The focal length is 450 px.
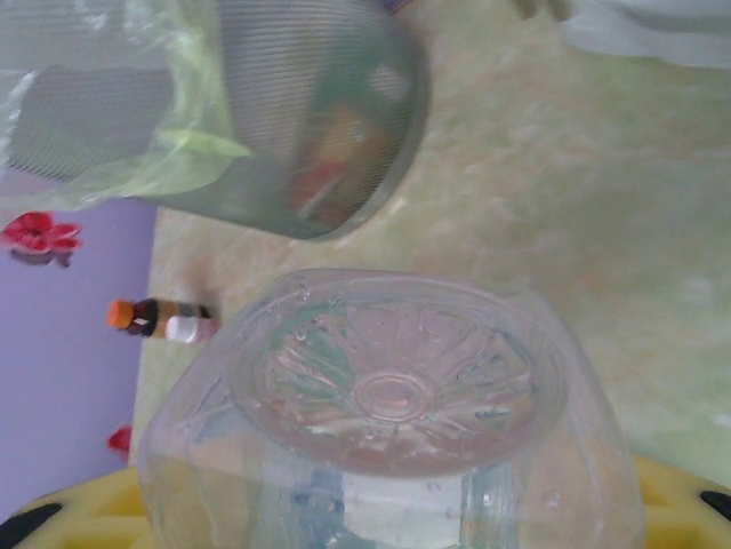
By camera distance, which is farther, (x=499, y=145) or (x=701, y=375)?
(x=499, y=145)

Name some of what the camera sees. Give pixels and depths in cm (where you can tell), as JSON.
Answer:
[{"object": "bin", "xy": [303, 127], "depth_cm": 27.6}, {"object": "clear plastic bottle", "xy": [394, 400]}, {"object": "orange cap", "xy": [120, 313], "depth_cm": 45.8}]

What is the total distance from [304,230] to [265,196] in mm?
69

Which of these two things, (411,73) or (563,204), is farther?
(411,73)

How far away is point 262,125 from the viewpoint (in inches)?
10.16

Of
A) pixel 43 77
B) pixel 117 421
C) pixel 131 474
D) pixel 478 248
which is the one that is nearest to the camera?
pixel 131 474

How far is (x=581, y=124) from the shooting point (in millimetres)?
270

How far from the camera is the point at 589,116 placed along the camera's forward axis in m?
0.27

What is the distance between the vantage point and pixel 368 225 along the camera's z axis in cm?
37.7

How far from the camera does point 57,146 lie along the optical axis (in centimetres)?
21.5

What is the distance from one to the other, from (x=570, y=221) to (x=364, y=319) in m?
0.18

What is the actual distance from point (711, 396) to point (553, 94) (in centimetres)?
19.6

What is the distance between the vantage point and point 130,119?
0.22m

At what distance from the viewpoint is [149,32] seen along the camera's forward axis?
0.644ft

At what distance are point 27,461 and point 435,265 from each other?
605 mm

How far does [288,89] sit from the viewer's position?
0.26 m

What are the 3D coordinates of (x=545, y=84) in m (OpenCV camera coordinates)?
(0.117, -0.127, 0.293)

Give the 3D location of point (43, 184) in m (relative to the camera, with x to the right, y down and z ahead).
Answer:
(-0.171, -0.048, 0.231)
